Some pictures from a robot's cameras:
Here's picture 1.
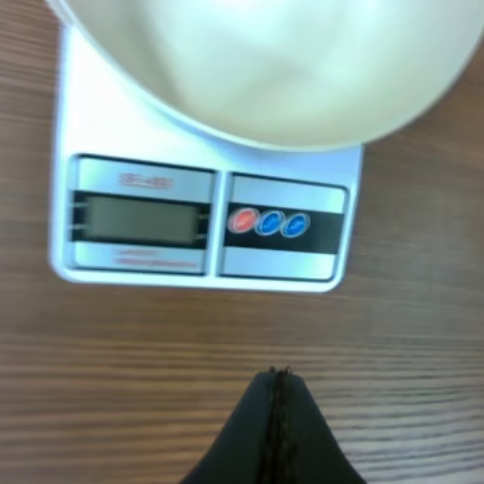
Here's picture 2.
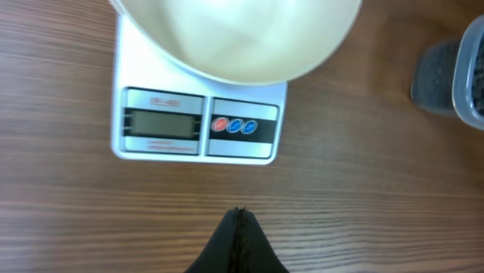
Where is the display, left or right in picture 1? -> Left.
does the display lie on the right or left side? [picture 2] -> Left.
